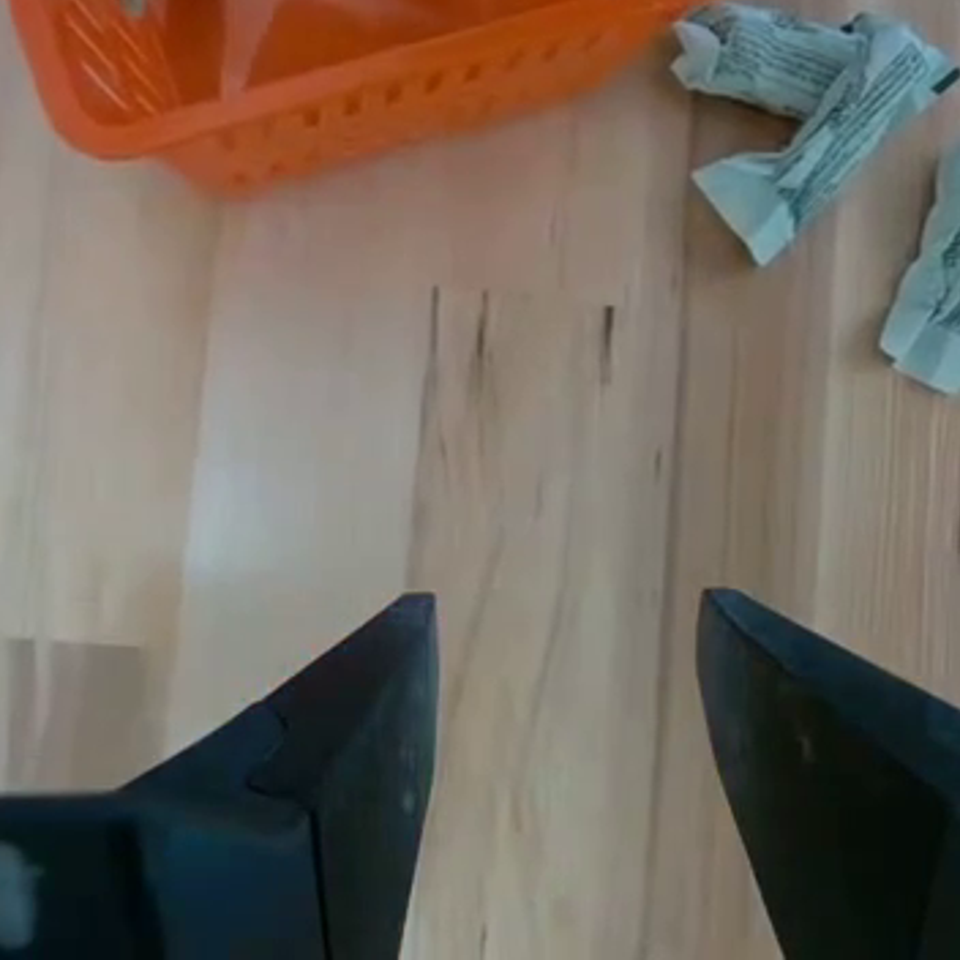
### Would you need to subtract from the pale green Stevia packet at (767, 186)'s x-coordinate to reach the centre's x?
yes

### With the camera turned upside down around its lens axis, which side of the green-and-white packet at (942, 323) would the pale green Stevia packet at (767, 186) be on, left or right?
right

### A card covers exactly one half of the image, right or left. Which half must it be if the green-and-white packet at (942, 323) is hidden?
right

